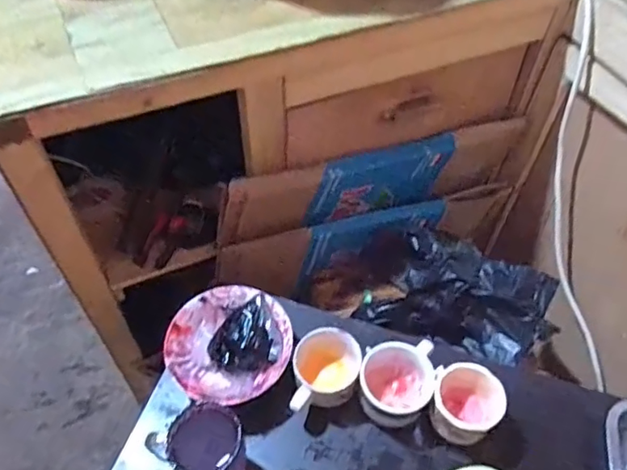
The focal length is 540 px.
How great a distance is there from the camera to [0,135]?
56.6 cm

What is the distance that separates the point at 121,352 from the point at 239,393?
360 mm

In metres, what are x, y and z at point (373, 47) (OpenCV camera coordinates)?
(0.077, -0.240, 0.692)

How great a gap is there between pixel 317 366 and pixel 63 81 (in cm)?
45.7

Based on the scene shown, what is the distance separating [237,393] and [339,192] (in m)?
0.34

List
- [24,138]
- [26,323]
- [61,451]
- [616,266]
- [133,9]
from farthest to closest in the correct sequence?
[26,323]
[61,451]
[616,266]
[133,9]
[24,138]

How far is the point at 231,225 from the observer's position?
771mm

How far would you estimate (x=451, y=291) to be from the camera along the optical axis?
0.78 meters

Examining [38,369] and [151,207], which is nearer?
[151,207]

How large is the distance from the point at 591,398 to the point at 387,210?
404 millimetres

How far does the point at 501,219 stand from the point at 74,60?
30.69 inches

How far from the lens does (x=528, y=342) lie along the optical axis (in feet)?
2.50

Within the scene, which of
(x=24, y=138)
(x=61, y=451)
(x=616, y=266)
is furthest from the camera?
(x=61, y=451)

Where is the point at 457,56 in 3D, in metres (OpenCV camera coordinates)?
(0.200, -0.248, 0.751)

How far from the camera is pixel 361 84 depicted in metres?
0.73

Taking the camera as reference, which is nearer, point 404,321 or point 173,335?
point 173,335

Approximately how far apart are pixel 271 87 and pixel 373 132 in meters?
0.19

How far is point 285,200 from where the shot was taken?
0.77 m

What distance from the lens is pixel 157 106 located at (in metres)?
0.62

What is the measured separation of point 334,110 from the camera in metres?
0.76

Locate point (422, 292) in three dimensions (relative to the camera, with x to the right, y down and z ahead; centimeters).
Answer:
(16.3, 8.6, 80.7)

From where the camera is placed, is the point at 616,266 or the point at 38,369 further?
the point at 38,369

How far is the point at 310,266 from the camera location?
900 mm
